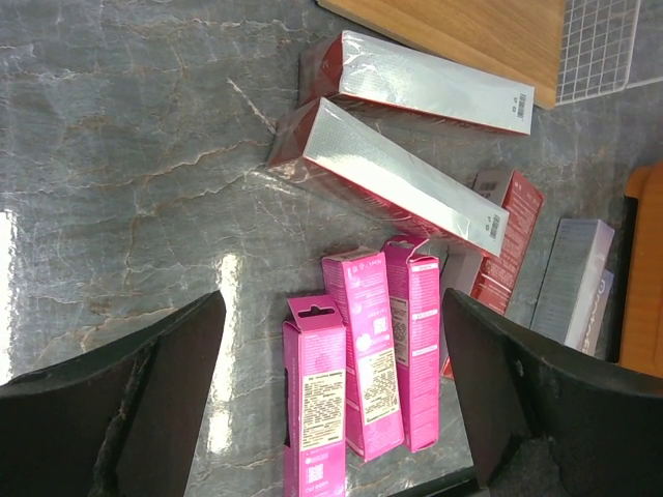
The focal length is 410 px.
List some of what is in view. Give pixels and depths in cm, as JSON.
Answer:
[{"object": "pink boxes", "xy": [365, 353], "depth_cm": 29.9}]

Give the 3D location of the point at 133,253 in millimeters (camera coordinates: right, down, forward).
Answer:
(-122, 2, 241)

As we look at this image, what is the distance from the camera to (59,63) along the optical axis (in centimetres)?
21.4

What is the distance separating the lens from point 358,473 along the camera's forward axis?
1.143 ft

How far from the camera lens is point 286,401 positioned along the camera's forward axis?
0.304 meters

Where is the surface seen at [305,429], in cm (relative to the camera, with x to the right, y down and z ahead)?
(-2.2, 12.3, 27.8)

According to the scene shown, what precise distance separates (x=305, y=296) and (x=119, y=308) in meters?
0.124

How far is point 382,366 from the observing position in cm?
30.9

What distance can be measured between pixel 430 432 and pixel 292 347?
0.149m

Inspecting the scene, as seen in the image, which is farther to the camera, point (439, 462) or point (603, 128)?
point (603, 128)

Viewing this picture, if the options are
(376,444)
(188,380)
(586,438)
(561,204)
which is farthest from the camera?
(561,204)

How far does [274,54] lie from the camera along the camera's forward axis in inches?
10.87

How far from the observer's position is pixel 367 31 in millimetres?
313

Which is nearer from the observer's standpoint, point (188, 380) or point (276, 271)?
point (188, 380)

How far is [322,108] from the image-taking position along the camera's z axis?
0.233m

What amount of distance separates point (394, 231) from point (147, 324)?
0.202m

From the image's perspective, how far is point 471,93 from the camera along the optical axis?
298 millimetres

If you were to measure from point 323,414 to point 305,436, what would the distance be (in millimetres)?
19
